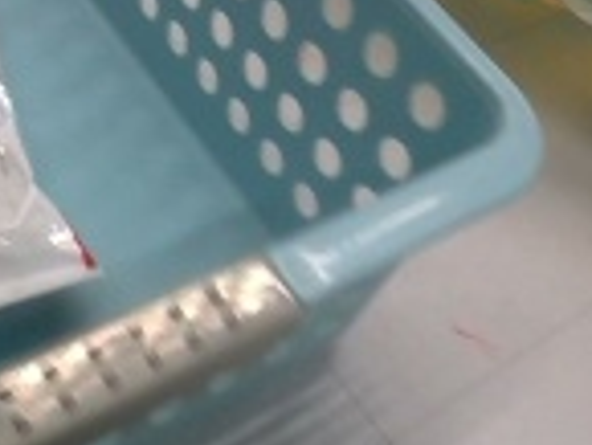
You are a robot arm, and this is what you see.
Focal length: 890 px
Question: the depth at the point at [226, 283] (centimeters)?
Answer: 12.6

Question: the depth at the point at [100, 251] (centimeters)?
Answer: 21.7

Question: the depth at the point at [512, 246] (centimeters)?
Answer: 26.0

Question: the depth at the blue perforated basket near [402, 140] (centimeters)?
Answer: 18.6

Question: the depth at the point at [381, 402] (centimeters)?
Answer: 21.8

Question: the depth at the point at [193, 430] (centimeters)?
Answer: 20.0

